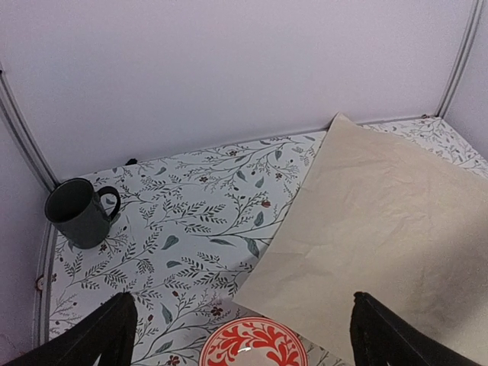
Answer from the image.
### Of left or right, which half of the picture contains the dark mug?
Options: right | left
left

### If the picture stays fixed, which way must the frame move to put the paper at (385,221) in the centre, right or left?
Options: left | right
right

### Relative to the dark mug, is a rightward gripper move in the camera view a move toward or away from it?
Options: away from | toward
away from

